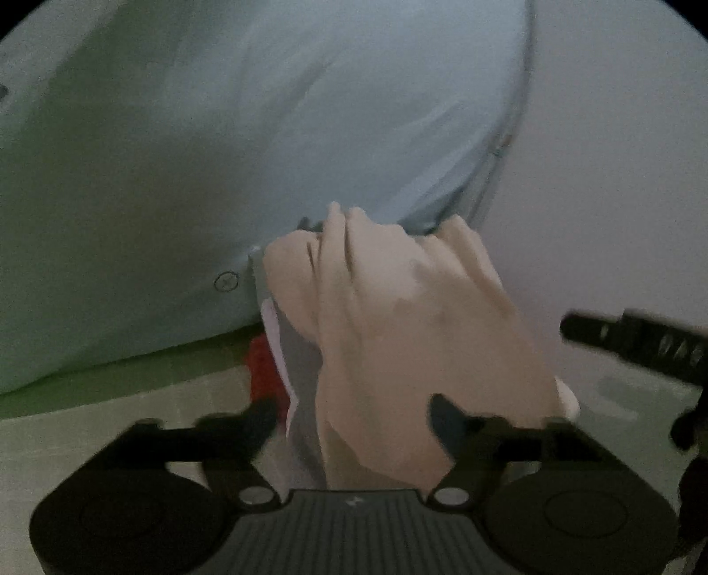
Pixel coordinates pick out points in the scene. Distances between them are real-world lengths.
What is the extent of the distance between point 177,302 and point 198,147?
169 mm

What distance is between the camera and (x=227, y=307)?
1.142 ft

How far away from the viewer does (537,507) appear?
0.163 ft

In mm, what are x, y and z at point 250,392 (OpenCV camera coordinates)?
(-110, 75, 340)

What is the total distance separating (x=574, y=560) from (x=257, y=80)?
0.291 metres

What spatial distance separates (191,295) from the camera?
317mm

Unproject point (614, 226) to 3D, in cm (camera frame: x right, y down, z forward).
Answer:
(22.5, -8.3, 20.8)

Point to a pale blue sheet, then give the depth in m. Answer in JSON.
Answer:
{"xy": [266, 133], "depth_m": 0.227}

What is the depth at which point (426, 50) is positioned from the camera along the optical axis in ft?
0.720

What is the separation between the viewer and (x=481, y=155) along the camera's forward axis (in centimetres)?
31.4

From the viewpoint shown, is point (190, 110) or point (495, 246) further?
point (495, 246)

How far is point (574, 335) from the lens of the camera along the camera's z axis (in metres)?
0.133

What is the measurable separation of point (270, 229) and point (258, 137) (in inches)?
3.86

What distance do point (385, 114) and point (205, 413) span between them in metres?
0.340

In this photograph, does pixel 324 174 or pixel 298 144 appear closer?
pixel 298 144

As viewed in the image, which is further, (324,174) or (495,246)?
(495,246)

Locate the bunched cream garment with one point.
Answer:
(398, 319)

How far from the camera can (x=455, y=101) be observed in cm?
27.0

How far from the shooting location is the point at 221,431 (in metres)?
0.086
